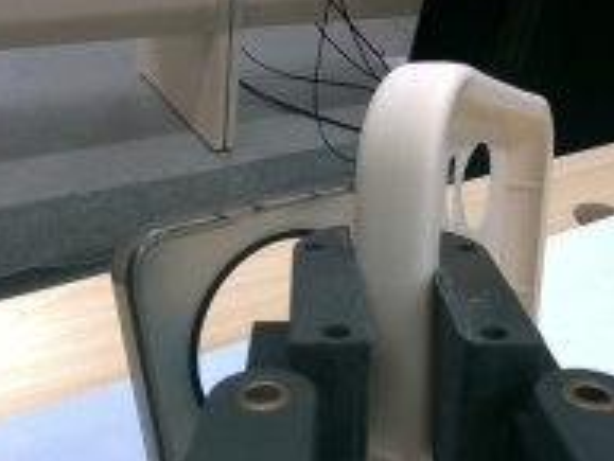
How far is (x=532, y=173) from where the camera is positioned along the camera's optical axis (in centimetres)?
17.4

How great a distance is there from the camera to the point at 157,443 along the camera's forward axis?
0.137 m

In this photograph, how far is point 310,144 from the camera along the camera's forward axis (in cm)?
195.0

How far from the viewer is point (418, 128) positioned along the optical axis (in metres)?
0.089

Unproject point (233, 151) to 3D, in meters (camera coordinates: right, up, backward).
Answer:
(-0.195, 0.214, -1.867)

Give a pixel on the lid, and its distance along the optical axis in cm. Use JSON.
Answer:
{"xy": [399, 259], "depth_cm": 9.1}

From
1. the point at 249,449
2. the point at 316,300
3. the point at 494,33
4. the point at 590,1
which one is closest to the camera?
the point at 249,449

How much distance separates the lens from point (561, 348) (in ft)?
1.119

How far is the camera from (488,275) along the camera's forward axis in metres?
0.092

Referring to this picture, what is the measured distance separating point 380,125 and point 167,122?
6.371 ft

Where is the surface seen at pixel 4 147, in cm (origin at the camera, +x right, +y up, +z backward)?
(-76.4, 20.9, -176.4)

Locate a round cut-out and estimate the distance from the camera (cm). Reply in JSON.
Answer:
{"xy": [252, 303], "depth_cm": 37.3}

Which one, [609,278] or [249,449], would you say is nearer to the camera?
[249,449]

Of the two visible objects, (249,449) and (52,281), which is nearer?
(249,449)

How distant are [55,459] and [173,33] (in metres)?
1.456

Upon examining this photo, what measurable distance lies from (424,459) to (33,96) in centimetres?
212.8

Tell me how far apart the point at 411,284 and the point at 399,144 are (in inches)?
0.73

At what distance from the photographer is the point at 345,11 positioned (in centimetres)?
170.3

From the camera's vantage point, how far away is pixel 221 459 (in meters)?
0.061
